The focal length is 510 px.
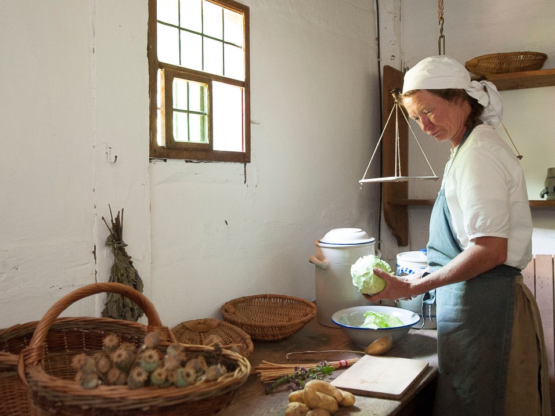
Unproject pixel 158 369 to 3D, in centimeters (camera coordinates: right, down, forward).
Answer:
(-28, 38, 118)

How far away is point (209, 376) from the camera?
121 cm

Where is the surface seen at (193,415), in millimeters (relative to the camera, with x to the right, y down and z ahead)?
(-197, 487, 1190)

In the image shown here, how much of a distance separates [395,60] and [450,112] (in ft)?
6.34

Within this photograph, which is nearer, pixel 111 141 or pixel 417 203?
pixel 111 141

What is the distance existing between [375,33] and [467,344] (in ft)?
8.39

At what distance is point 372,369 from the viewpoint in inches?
78.3

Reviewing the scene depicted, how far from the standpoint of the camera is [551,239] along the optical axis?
10.7 ft

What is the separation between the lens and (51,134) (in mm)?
1801

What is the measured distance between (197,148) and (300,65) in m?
1.00

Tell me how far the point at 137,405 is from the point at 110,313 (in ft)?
2.89

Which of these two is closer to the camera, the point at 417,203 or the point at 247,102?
the point at 247,102

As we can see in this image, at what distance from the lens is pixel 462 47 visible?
3.55 meters

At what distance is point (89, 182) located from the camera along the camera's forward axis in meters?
1.92

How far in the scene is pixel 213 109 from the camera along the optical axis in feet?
8.13

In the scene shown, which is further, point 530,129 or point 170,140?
point 530,129

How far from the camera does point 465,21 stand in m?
3.54

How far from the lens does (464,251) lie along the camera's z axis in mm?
1793

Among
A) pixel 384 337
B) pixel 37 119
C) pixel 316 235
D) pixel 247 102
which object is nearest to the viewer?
pixel 37 119

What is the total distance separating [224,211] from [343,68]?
4.80 ft

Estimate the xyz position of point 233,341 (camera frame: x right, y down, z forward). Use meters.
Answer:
(-0.19, 0.57, 2.17)

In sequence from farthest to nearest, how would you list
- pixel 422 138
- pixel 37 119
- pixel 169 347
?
pixel 422 138 > pixel 37 119 > pixel 169 347

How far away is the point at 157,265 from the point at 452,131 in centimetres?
134
